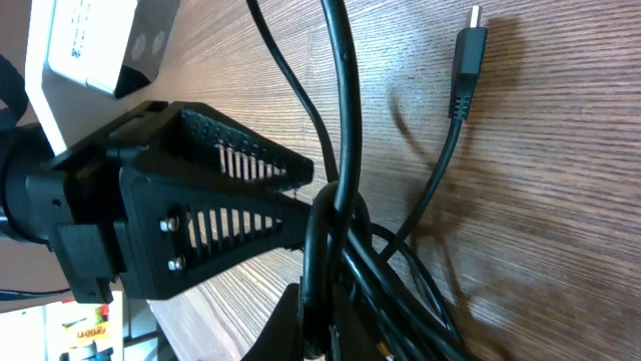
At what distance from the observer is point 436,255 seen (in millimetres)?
185

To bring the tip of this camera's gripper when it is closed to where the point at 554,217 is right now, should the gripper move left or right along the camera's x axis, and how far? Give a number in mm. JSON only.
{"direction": "right", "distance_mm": 104}

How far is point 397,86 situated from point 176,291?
0.543ft

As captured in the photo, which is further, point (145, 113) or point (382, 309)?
point (145, 113)

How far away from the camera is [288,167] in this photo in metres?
0.185

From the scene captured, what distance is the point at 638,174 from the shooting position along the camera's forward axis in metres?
0.121

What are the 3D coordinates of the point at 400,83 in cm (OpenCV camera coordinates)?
(5.1, -5.9, 20.0)

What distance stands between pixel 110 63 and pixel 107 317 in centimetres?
227.7

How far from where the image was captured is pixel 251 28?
33.7cm

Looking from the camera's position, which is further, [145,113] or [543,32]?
[145,113]

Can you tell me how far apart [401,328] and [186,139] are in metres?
0.141

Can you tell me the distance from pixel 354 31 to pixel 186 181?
0.166 meters

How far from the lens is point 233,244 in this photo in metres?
0.145

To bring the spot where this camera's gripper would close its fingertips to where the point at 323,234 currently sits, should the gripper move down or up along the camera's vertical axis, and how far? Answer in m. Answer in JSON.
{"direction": "up", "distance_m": 0.021}

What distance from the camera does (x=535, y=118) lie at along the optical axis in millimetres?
145

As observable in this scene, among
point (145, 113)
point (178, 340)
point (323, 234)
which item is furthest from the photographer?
point (178, 340)

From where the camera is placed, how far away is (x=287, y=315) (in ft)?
0.236

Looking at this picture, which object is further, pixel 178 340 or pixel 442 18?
pixel 178 340

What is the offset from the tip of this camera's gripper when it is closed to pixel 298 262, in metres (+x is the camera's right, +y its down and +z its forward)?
(-0.016, 0.038, 0.192)

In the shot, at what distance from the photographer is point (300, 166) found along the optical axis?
7.35 inches

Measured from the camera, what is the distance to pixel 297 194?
284 mm

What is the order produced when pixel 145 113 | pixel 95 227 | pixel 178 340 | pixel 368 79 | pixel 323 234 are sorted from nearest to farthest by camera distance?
pixel 323 234
pixel 95 227
pixel 145 113
pixel 368 79
pixel 178 340

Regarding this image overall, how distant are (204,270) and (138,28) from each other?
0.328 feet

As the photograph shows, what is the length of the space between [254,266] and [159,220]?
0.773ft

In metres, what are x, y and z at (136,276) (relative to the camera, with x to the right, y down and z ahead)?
(-0.075, 0.040, 0.134)

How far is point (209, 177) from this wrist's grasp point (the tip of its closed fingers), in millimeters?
67

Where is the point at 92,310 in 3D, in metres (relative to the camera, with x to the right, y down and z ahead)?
(-1.318, 0.766, 1.886)
